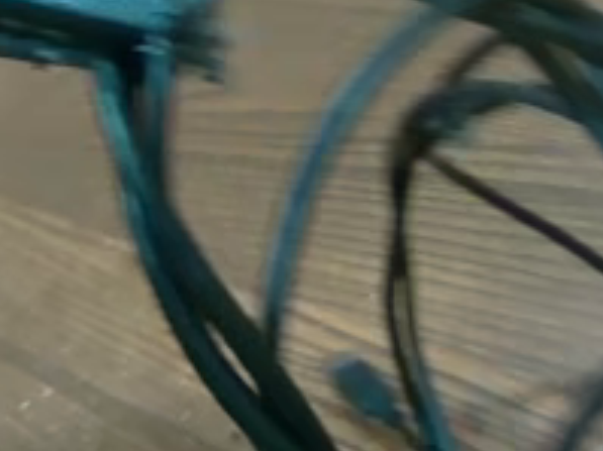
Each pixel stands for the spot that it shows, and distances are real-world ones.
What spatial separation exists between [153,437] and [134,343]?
51 millimetres

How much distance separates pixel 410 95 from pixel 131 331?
0.19m

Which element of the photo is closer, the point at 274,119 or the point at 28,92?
the point at 274,119

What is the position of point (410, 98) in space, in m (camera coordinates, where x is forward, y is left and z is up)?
(0.503, -0.052, 0.064)

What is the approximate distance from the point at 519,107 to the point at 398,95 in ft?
0.20

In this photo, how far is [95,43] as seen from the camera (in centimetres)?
14.2

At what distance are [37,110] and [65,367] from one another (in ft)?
0.71

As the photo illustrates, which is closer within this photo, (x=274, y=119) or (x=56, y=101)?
(x=274, y=119)

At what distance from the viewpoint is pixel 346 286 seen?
0.42 m

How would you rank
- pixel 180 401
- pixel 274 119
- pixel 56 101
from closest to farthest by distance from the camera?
1. pixel 180 401
2. pixel 274 119
3. pixel 56 101

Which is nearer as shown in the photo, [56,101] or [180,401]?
[180,401]

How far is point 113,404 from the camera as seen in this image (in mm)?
398

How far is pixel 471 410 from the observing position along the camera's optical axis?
364 millimetres

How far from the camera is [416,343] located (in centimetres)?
39.0

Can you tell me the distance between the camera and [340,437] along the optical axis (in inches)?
14.38

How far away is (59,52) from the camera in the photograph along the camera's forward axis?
0.15 m

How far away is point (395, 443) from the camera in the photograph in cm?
35.9

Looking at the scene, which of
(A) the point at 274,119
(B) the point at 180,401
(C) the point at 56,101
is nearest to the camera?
(B) the point at 180,401

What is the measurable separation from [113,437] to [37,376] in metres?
0.05

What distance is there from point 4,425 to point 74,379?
34 mm

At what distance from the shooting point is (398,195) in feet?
1.41

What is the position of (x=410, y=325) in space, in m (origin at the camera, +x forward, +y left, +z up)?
(0.396, -0.039, -0.037)

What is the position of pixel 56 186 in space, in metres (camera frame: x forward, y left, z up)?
(0.518, 0.132, 0.021)
